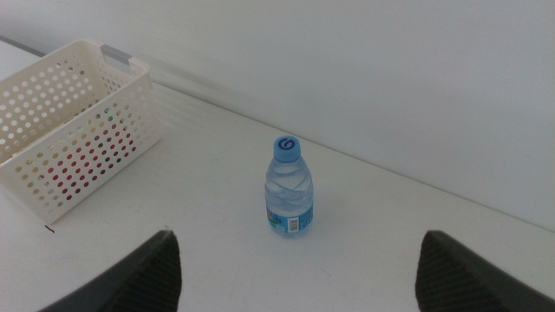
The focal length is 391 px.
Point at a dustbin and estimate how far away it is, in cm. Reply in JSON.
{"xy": [73, 122], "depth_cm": 52.3}
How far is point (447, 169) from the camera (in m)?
0.578
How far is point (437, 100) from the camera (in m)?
0.512
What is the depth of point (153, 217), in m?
0.587
